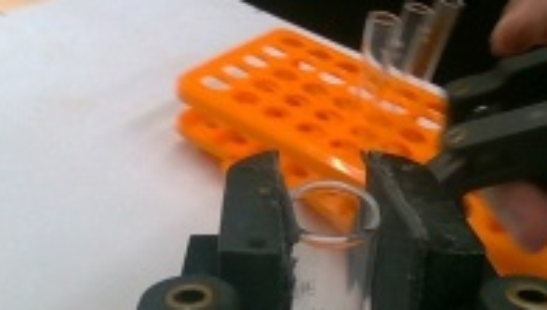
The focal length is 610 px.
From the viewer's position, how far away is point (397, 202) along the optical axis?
0.091 meters

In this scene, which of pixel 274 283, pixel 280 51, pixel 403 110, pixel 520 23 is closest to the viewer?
pixel 274 283

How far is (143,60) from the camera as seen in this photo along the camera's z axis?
47.1 cm

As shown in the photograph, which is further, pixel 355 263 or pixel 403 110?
pixel 403 110

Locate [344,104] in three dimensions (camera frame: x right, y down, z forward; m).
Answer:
(0.043, -0.030, 0.375)

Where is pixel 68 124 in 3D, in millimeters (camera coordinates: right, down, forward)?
(-131, -19, 385)

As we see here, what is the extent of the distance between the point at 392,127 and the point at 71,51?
0.830 ft

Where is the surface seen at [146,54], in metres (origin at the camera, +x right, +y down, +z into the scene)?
(-0.100, -0.079, 0.480)

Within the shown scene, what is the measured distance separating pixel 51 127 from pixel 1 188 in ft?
0.216

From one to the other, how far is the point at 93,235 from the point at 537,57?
222 mm

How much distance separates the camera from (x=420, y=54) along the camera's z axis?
14.14 inches

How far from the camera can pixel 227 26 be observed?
1.803ft

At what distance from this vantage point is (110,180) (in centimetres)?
34.8

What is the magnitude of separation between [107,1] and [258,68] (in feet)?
0.741

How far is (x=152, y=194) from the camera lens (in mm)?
344

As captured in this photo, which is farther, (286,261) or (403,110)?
(403,110)

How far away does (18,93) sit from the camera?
40.3 centimetres

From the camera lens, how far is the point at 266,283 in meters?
0.080

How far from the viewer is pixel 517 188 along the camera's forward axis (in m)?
0.188

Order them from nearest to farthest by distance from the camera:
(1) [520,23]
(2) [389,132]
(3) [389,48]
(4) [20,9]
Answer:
(1) [520,23] < (3) [389,48] < (2) [389,132] < (4) [20,9]

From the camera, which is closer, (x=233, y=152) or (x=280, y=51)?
(x=233, y=152)

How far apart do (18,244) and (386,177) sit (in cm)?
24.6

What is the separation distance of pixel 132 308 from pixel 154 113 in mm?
171
